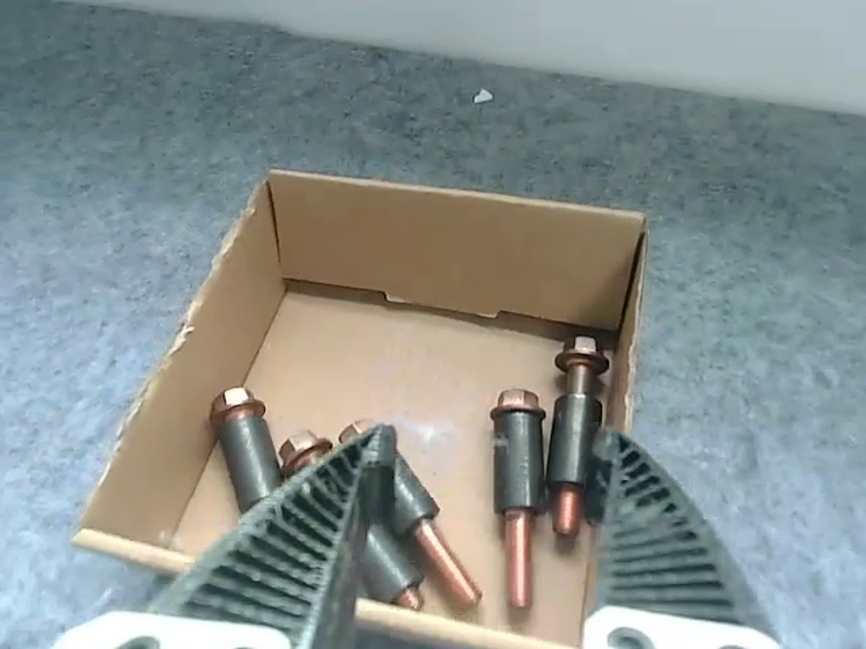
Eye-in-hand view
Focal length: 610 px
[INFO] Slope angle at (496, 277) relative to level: 66°
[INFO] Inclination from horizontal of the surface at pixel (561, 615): 1°
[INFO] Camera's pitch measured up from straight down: 33°
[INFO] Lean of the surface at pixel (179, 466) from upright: 2°
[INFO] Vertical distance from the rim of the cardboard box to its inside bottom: 5.1 centimeters
